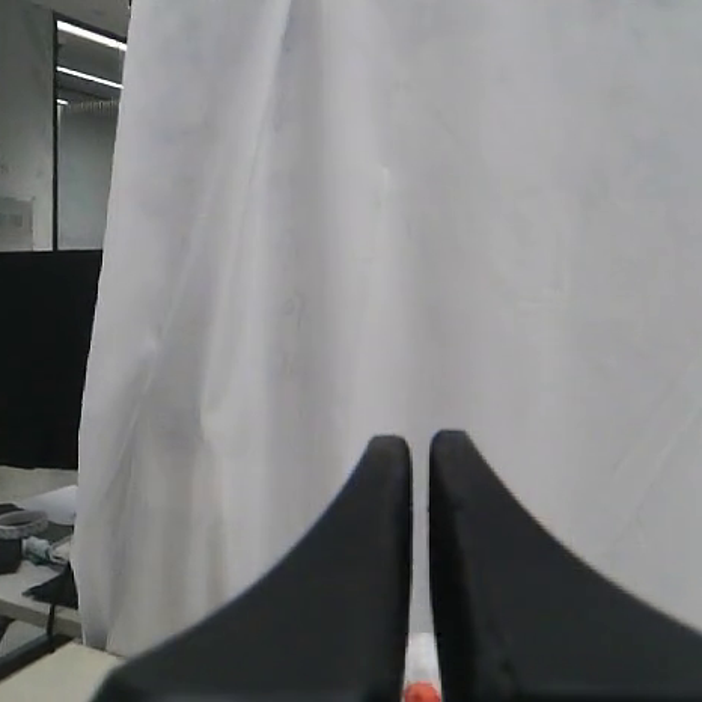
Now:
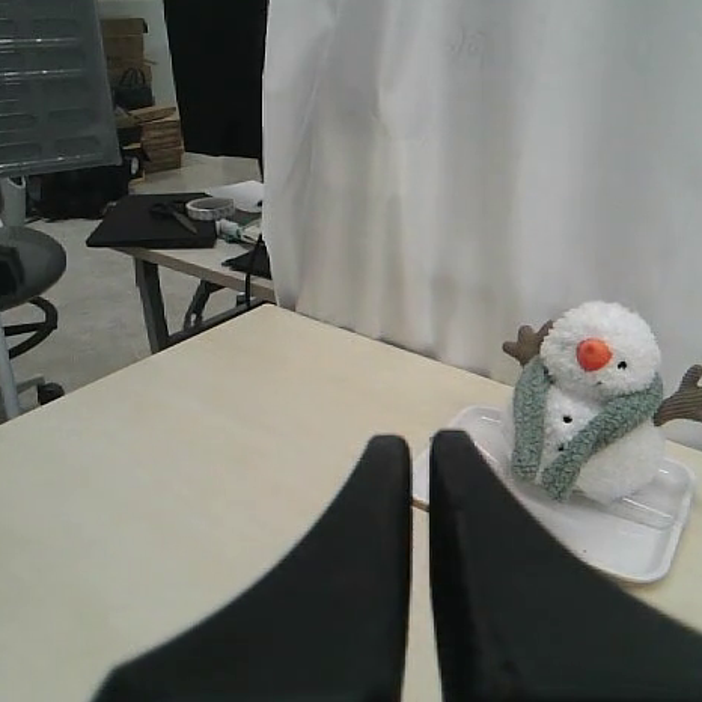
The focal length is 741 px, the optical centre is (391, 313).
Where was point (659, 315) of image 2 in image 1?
hidden
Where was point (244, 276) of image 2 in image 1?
[48, 608]
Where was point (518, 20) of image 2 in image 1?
[333, 351]
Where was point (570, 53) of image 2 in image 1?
[381, 381]
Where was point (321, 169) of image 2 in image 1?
[140, 489]
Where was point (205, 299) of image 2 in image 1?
[2, 631]
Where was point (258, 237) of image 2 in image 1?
[68, 560]
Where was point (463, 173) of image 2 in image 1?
[288, 491]
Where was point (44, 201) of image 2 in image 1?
out of view
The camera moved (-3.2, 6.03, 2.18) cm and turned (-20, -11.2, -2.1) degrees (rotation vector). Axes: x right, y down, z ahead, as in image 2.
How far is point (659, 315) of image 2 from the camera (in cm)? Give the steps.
In image 1: hidden, so can't triangulate
Depth ≈ 82.0 cm
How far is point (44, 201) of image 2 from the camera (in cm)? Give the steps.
In image 1: out of view, so can't triangulate
Depth ≈ 334.6 cm
